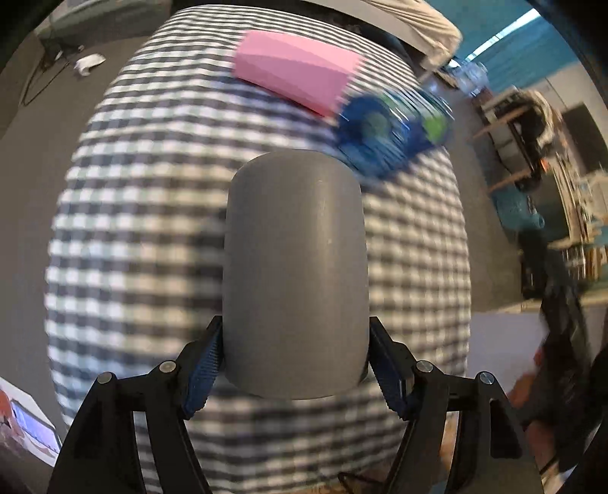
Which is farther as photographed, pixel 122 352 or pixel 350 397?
pixel 350 397

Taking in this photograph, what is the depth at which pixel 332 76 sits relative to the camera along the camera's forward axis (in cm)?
13.2

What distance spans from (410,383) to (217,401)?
0.12 m

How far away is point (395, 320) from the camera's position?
0.17m

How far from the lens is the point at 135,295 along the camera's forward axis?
0.385 ft

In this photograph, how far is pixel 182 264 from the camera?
130 millimetres

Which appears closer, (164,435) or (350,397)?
(164,435)

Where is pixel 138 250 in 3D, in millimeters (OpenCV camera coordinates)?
(-97, -6, 122)

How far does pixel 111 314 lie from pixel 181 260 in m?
0.06

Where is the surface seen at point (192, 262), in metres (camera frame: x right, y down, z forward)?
(-0.063, 0.001, 0.132)

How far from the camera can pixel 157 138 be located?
0.13 m

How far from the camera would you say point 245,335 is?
0.289ft

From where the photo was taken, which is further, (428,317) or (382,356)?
(428,317)

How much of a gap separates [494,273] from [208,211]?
5.469ft

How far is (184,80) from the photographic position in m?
0.14

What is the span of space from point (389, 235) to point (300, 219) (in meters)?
0.12

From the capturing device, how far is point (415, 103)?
132 millimetres
